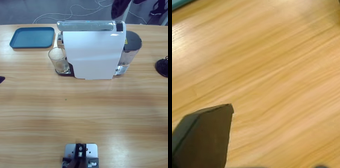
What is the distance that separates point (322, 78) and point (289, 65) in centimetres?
4.9

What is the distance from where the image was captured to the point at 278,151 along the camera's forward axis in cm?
26.6

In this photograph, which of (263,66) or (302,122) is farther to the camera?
(263,66)

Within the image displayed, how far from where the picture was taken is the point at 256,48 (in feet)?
1.085

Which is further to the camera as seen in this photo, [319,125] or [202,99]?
[202,99]

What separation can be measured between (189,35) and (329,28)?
0.199m

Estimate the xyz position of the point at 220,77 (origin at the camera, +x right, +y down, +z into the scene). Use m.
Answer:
(-0.046, -0.008, 0.326)

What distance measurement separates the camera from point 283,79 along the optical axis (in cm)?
30.3

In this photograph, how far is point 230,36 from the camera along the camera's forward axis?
34.7 centimetres

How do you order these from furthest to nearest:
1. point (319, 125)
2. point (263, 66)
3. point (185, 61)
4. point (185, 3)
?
point (185, 3) → point (185, 61) → point (263, 66) → point (319, 125)

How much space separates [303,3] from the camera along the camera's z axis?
342 mm

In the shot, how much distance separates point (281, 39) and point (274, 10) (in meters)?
0.048

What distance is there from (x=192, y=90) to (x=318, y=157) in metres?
0.189

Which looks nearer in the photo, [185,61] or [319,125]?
[319,125]

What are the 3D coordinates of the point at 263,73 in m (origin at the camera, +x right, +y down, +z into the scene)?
(0.010, -0.014, 0.313)

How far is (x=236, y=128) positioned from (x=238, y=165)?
4.6 cm

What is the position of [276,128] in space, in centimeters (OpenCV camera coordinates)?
(2.5, 5.6, 27.8)

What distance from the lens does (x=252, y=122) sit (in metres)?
0.290

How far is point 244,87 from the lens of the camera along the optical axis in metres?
0.312

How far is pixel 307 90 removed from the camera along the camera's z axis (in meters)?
0.289

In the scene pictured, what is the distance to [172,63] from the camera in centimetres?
35.1

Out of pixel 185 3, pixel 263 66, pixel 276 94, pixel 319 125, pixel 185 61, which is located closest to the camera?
pixel 319 125

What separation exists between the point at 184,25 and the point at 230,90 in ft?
0.409
